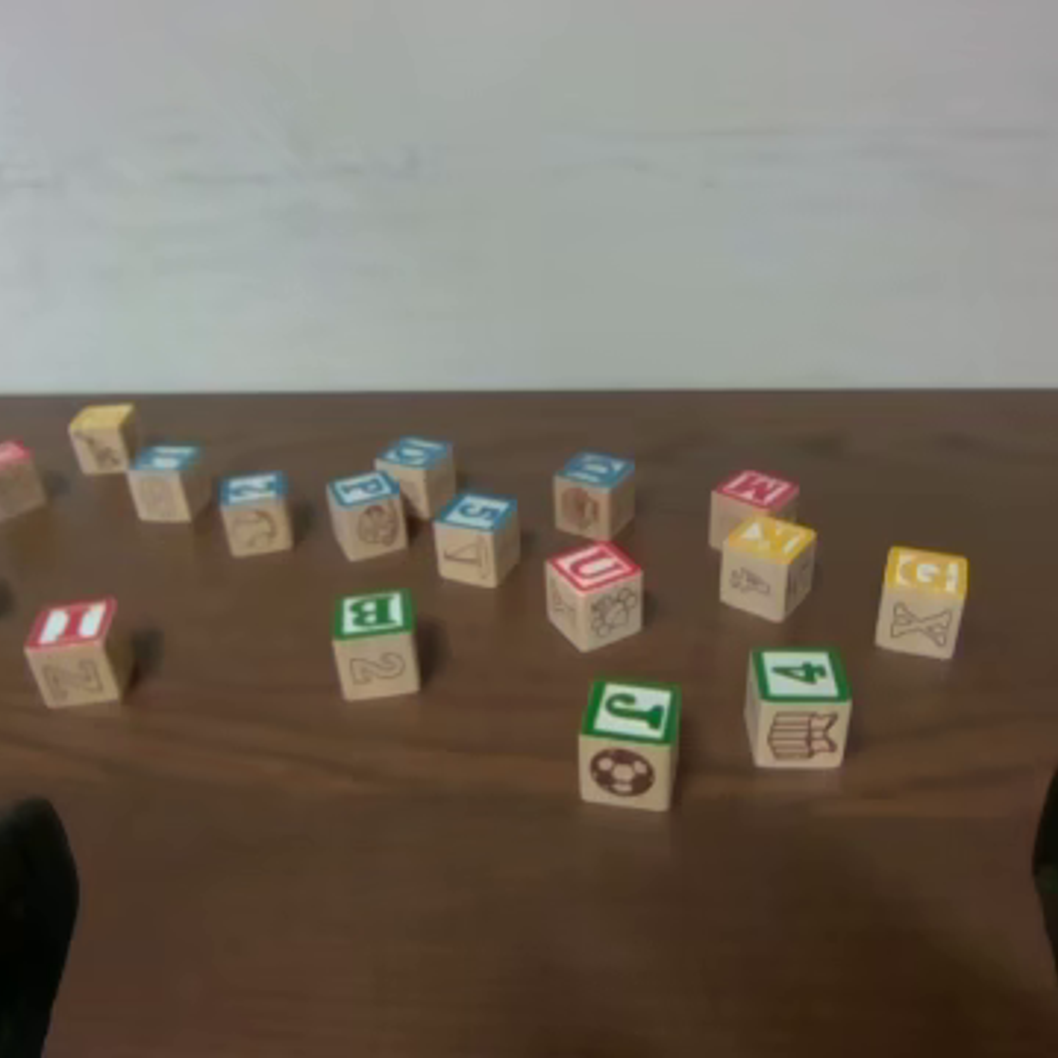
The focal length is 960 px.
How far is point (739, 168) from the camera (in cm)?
54.9
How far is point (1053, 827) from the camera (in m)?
0.093
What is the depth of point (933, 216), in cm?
55.1
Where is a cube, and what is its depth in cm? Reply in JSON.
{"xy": [630, 730], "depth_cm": 30.9}
